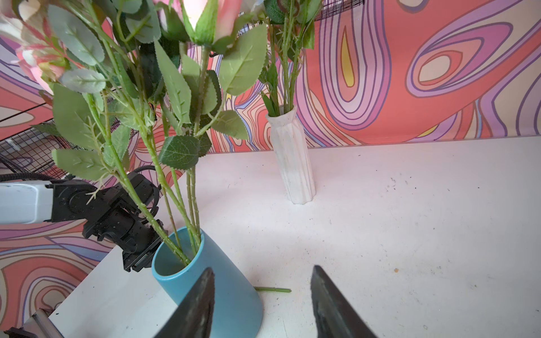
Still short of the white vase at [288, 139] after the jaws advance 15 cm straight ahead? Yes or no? Yes.
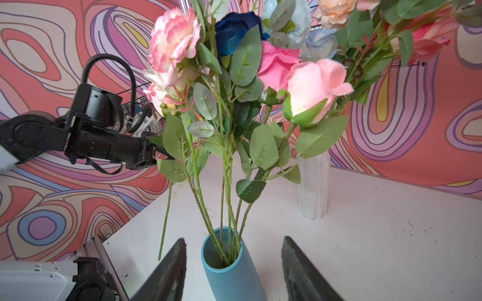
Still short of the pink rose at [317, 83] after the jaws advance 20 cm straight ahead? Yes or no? No.
